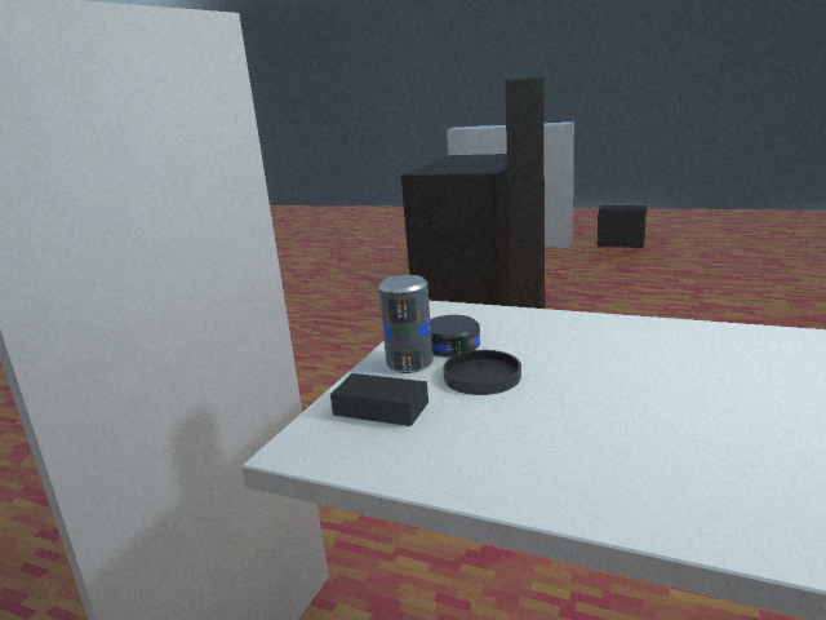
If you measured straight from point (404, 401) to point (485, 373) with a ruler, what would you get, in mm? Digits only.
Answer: 152
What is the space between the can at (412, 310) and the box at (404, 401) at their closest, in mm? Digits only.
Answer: 66
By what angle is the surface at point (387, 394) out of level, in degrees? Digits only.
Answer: 2
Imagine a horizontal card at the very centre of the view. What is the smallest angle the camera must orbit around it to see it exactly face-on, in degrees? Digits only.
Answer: 70
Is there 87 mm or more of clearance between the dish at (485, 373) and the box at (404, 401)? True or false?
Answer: false
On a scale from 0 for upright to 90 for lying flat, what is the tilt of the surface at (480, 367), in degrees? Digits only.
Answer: 90
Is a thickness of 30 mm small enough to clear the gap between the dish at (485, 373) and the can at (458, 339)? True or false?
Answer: false
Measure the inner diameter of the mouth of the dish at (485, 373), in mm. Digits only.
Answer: 95
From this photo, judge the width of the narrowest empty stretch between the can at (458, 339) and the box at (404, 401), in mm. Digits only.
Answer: 127
